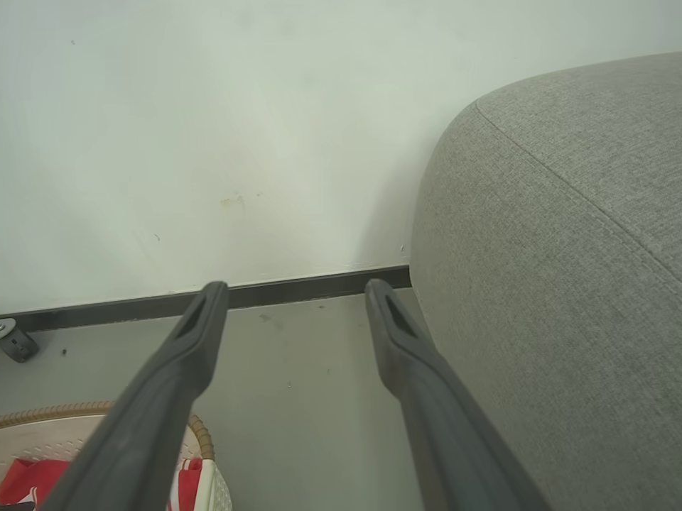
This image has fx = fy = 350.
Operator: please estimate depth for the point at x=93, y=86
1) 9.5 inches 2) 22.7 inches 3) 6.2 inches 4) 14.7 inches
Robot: 4
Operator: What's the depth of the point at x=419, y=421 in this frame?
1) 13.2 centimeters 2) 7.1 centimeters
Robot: 2
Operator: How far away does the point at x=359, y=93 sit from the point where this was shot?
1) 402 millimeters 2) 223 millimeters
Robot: 1
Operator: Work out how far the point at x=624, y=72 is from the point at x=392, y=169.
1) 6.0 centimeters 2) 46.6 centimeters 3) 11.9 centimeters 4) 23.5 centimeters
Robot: 4
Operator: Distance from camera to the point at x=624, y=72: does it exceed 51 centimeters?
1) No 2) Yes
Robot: 1
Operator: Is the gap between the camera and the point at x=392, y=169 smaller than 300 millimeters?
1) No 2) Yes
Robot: 1
